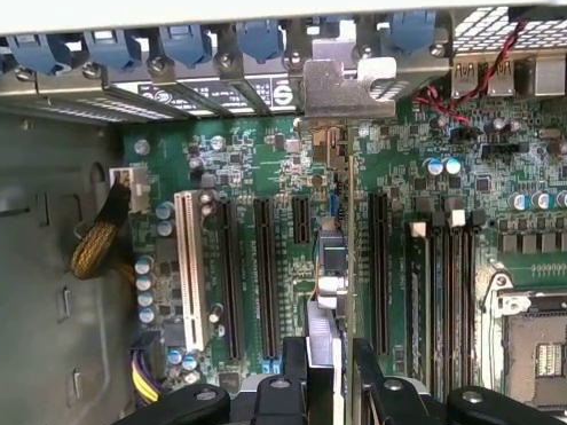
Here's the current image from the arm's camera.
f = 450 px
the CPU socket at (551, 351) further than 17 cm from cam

yes

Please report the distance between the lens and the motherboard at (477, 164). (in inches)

9.4

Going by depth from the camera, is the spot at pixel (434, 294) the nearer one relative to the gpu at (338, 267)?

no

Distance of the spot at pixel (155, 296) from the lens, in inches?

9.9

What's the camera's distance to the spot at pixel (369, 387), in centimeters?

11.0

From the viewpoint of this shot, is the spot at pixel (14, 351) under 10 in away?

yes

